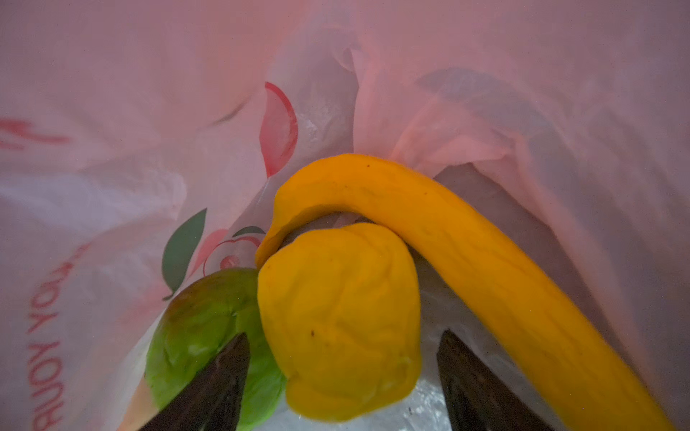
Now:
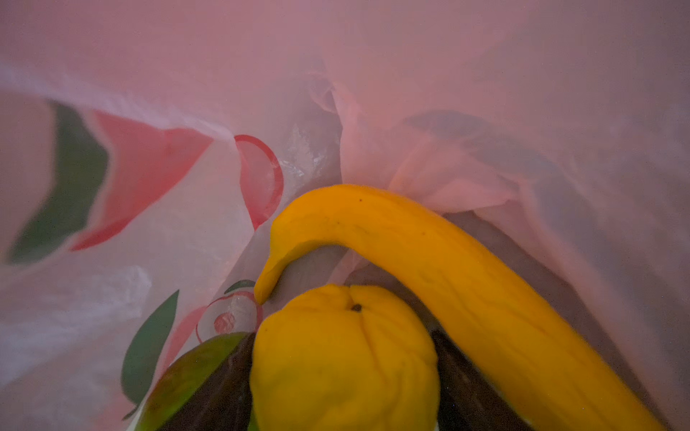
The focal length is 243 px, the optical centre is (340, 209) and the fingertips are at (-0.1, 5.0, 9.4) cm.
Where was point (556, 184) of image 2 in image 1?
[547, 139]
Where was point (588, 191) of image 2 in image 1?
[572, 144]
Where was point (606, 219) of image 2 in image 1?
[584, 166]
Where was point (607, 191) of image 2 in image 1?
[587, 144]
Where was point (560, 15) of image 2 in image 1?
out of view
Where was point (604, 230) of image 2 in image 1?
[582, 176]
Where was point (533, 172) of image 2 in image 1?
[529, 128]
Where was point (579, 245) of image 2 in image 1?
[560, 189]
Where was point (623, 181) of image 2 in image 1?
[600, 134]
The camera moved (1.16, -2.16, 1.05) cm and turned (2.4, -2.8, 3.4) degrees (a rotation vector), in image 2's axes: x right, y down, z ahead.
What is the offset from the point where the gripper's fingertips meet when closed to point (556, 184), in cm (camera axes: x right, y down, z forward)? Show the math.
In image 1: (547, 139)
Lens distortion: small
Corrected for the turn = (547, 139) rotated by (-2.4, 2.8, -3.4) degrees = (561, 134)
Parallax in y = 134 − 184 = -50 px
Pixels from centre = 134 − 209 = -75 px
Depth = (focal length × move down − pixels from centre × move ahead) ÷ parallax = (243 × (-2.16) − (-75) × 1.05) ÷ (-50) = (-524.88 − (-78.75)) ÷ (-50) = -446.13 ÷ (-50) = 8.9 cm
Right of the camera = (x − centre x) × depth ÷ focal length = (556 − 340) × 8.9 ÷ 243 = 7.9 cm
Down from the camera = (y − centre y) × depth ÷ focal length = (184 − 209) × 8.9 ÷ 243 = -0.9 cm
From the fingertips = (right, down, depth) − fingertips = (7.9, -0.9, 8.9) − (-0.1, 5.0, 9.4) = (8.0, -5.9, -0.5) cm
Between the fingers? no
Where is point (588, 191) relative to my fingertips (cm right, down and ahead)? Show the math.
In image 1: (572, 144)
Lens distortion: small
Corrected for the turn = (572, 144) rotated by (-2.4, 2.8, -3.4) degrees = (589, 137)
Parallax in y = 137 − 191 = -54 px
Pixels from centre = 137 − 209 = -72 px
Depth = (focal length × move down − pixels from centre × move ahead) ÷ parallax = (243 × (-2.16) − (-72) × 1.05) ÷ (-54) = (-524.88 − (-75.6)) ÷ (-54) = -449.28 ÷ (-54) = 8.3 cm
Right of the camera = (x − centre x) × depth ÷ focal length = (588 − 340) × 8.3 ÷ 243 = 8.5 cm
Down from the camera = (y − centre y) × depth ÷ focal length = (191 − 209) × 8.3 ÷ 243 = -0.6 cm
From the fingertips = (right, down, depth) − fingertips = (8.5, -0.6, 8.3) − (-0.1, 5.0, 9.4) = (8.6, -5.6, -1.1) cm
Between the fingers? no
